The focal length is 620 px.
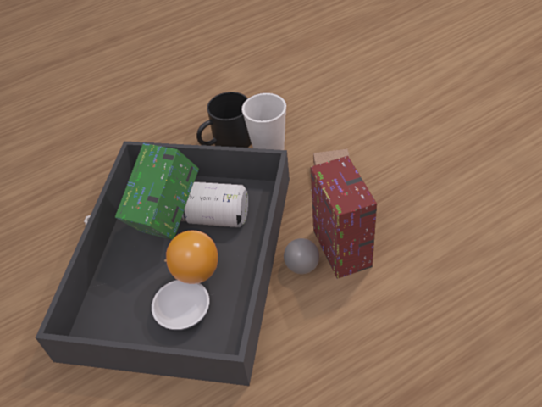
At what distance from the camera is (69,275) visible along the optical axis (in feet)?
3.09

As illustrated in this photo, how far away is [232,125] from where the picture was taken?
113.6 centimetres

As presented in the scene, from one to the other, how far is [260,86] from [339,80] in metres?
0.17

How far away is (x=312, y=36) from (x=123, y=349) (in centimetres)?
86.6

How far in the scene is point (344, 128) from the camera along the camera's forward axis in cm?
120.8

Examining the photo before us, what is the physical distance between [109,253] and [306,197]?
354 mm

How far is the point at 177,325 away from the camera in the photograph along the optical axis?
942 mm

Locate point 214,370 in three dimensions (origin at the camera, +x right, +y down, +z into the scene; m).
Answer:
(-0.078, 0.230, 0.855)

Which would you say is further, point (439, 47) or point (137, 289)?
point (439, 47)

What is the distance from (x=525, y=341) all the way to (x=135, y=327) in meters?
0.58

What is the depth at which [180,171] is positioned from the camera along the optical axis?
0.99 metres

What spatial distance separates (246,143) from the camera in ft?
3.88

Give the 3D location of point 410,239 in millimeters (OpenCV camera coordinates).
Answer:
(230, 59, 1021)

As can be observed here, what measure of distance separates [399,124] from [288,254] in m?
0.40

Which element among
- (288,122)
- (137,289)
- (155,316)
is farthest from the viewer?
(288,122)

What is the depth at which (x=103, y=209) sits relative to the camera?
1.04 metres

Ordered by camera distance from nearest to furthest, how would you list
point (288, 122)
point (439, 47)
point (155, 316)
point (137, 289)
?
point (155, 316), point (137, 289), point (288, 122), point (439, 47)

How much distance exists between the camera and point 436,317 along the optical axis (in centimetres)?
92.4

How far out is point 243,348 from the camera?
2.733ft

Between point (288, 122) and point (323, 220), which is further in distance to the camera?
point (288, 122)

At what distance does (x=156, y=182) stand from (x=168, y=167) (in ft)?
0.10

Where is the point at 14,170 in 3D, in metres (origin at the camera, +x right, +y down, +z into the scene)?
(-0.499, -0.063, 1.206)

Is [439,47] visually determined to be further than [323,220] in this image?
Yes
